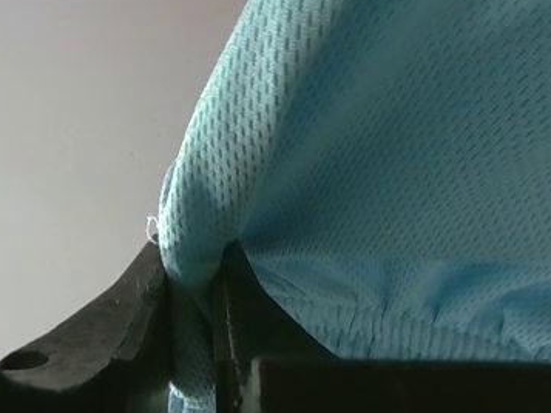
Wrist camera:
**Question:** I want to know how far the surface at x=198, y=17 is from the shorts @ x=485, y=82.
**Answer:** 64.6 cm

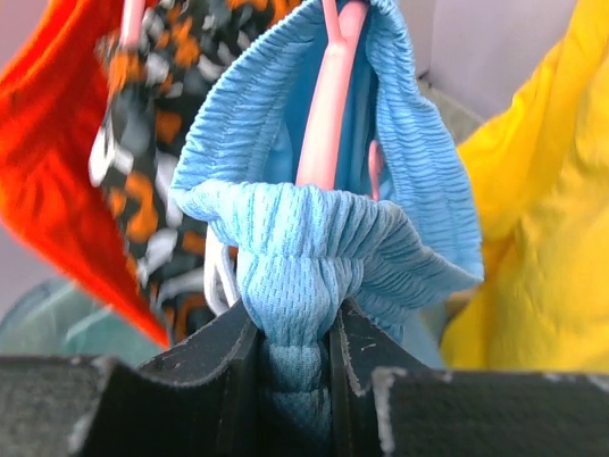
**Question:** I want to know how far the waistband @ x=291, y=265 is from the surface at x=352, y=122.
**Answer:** 10.5 cm

